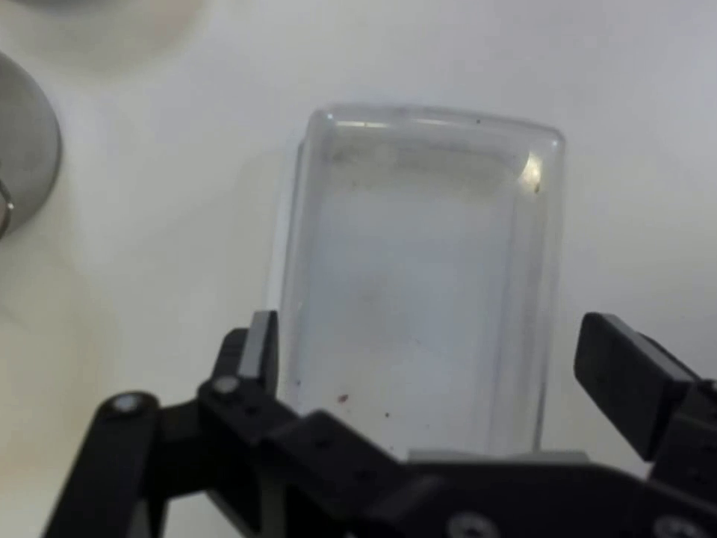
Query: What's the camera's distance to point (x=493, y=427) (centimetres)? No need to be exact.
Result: It's 23cm away.
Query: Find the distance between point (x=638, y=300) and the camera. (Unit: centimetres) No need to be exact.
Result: Looks like 24cm.
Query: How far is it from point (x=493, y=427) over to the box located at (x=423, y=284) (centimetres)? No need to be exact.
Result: Somewhere around 7cm.
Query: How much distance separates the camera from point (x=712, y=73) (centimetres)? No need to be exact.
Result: That's 24cm.
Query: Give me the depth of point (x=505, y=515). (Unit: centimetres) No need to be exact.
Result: 8cm.
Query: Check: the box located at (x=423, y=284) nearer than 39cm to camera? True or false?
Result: True.
